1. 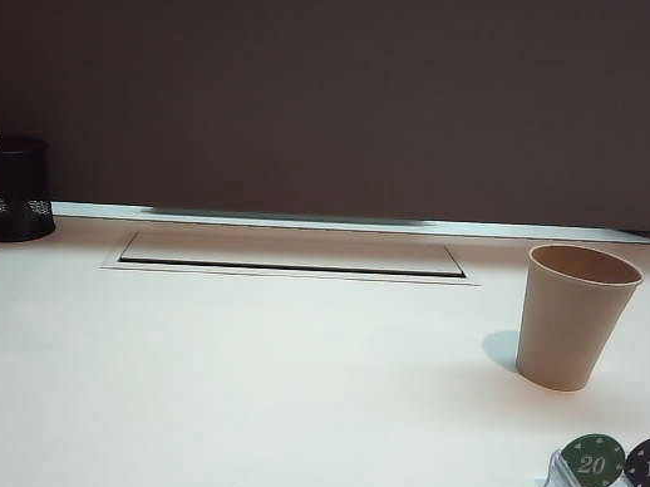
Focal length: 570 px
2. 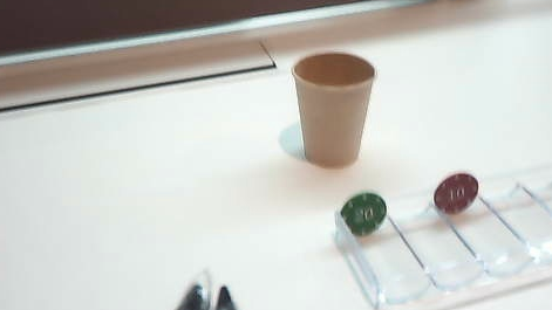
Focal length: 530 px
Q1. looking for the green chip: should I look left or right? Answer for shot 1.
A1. Right

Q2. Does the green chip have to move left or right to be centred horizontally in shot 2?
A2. Left

